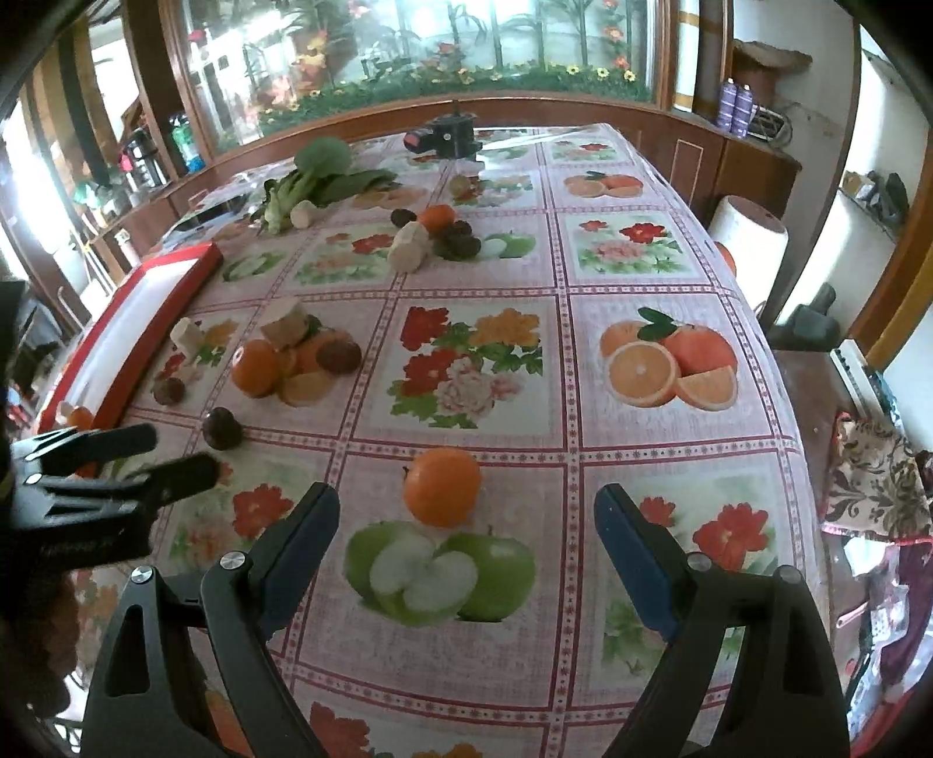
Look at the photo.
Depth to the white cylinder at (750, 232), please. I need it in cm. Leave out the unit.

70.6

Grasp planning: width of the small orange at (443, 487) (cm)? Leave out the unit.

3.0

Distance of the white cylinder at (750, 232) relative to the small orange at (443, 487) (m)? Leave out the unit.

1.114

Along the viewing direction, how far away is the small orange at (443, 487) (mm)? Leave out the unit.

136

